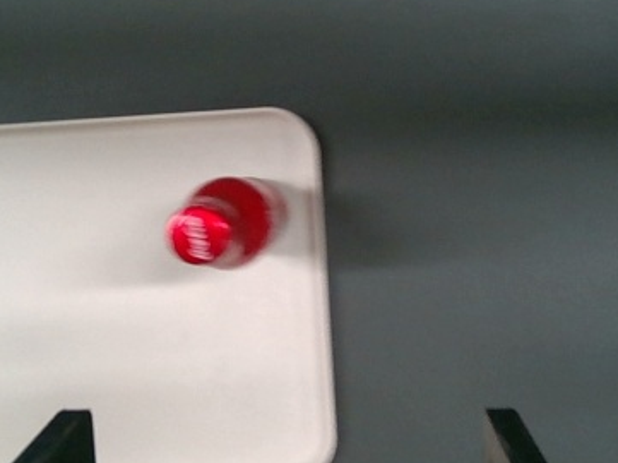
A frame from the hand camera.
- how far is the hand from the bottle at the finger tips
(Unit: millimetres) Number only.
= 171
